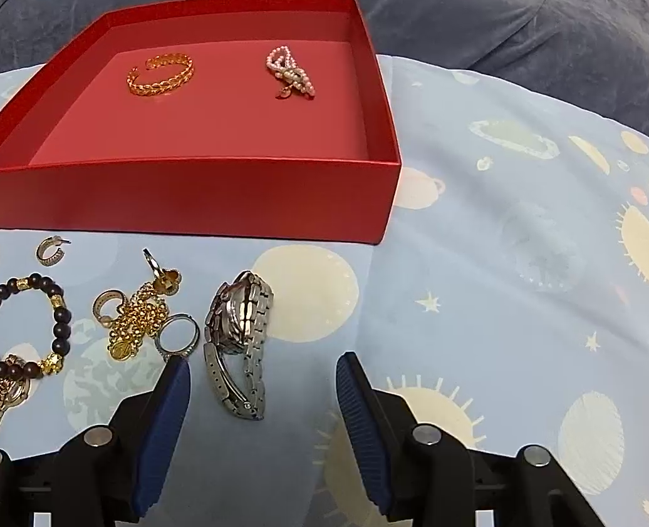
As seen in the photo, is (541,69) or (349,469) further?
(541,69)

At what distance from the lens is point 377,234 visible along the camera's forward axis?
17.8 cm

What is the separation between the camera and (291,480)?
0.404 feet

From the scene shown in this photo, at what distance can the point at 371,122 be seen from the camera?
0.210m

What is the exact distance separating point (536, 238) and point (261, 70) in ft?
0.770

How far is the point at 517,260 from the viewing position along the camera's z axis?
183 mm

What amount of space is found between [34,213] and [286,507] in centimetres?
19.0

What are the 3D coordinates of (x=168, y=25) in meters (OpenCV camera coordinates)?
(-0.138, -0.226, 0.291)

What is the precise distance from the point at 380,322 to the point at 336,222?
4.8 centimetres

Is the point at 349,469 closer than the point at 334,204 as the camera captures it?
Yes

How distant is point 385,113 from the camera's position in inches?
6.74

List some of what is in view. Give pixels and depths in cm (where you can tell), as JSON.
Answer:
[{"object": "dark bead bracelet", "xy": [23, 328]}, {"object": "hoop earring", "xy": [49, 251]}, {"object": "gold bangle", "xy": [161, 76]}, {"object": "red box", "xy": [186, 196], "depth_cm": 15.8}, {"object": "silver watch", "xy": [239, 343], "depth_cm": 14.2}, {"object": "pink bead bracelet", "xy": [290, 72]}]

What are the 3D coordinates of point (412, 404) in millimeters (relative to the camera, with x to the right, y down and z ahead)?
(36, 55, 142)

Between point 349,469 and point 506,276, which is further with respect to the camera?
point 506,276

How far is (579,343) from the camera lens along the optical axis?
0.522 feet

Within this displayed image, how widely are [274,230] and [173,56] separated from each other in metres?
0.223

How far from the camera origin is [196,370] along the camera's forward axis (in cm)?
14.4

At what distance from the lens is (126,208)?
16.3 cm
